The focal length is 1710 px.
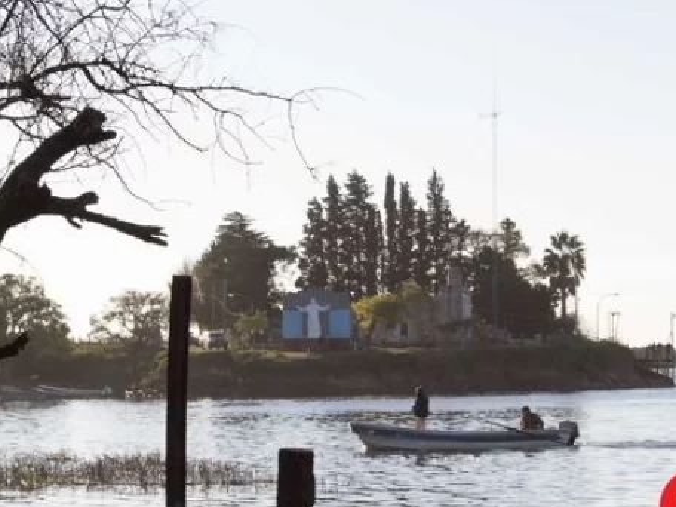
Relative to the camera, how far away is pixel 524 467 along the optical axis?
5765cm

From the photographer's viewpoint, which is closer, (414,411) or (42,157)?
(42,157)

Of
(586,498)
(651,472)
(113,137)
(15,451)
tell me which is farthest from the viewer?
(15,451)

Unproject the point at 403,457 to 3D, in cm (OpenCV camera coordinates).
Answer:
(244, 756, 6365)

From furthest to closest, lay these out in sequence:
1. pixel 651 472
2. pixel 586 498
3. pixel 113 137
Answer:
pixel 651 472, pixel 586 498, pixel 113 137

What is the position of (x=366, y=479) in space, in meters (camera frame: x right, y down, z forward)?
(0.88, 6.89, 52.27)

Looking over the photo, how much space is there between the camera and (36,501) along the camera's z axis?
41.1 meters

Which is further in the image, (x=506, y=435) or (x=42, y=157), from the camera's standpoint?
(x=506, y=435)

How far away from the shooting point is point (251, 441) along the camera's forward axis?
76.5 m

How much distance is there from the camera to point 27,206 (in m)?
15.7

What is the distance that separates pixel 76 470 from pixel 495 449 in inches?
794

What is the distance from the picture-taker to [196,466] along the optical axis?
5027 cm

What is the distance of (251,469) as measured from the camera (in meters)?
53.3

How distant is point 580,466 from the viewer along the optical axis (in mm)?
58197

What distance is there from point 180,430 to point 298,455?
6.26ft

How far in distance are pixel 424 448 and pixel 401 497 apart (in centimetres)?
1740

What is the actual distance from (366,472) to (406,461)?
5.85 metres

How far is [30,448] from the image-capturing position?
68.4 metres

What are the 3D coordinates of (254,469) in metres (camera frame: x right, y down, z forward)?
(-2.58, 6.66, 52.87)

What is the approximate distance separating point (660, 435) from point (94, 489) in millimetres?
40096

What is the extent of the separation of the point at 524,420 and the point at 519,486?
15281 mm

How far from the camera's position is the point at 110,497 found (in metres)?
42.2
